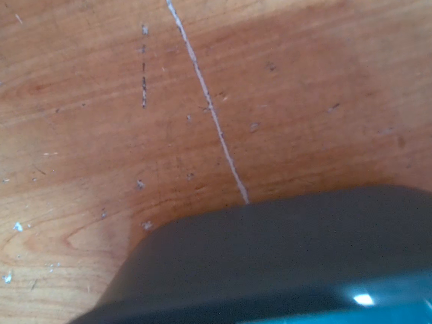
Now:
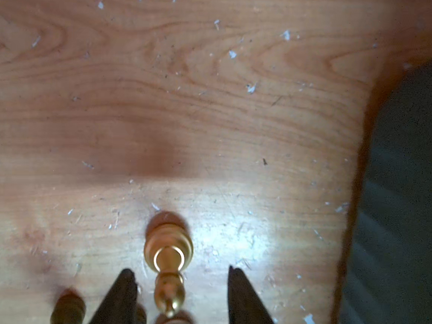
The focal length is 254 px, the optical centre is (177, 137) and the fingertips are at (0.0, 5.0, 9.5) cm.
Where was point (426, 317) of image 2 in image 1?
out of view
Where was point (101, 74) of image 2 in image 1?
out of view
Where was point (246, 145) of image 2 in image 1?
out of view
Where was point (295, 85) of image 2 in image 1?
[44, 267]
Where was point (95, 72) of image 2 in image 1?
out of view
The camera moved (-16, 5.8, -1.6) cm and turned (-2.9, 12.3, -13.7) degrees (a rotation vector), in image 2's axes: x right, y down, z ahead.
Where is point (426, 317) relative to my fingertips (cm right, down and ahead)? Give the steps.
In image 1: out of view, so can't triangulate
Depth ≈ 8.9 cm
Right of the camera ≈ 8.7 cm
Down from the camera ≈ 5.9 cm
From the fingertips = (right, down, depth) − fingertips = (8.7, 5.9, 8.9) − (0.0, 5.0, 9.5) = (8.7, 0.9, -0.6) cm
Would the fingertips close on that exact spot? no
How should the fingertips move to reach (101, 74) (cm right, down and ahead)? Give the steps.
In image 1: out of view, so can't triangulate
Depth ≈ 12.0 cm
Right of the camera ≈ -3.6 cm
Down from the camera ≈ -2.8 cm
From the fingertips = (right, down, depth) − fingertips = (-3.6, -2.8, 12.0) − (0.0, 5.0, 9.5) = (-3.6, -7.8, 2.5) cm
Would the fingertips close on that exact spot? no
